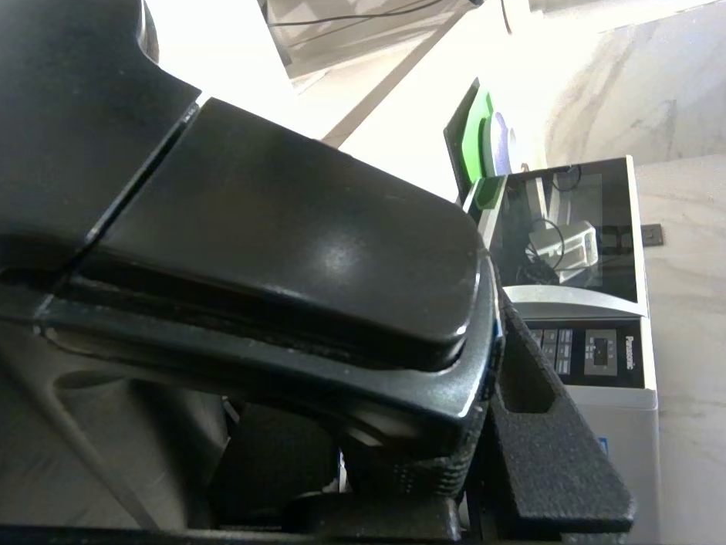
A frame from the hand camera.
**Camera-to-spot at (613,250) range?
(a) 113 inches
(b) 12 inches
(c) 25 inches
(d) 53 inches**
c

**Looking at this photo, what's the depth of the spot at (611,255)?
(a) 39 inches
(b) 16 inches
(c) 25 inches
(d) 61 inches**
c

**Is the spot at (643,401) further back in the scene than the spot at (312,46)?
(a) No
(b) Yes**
a

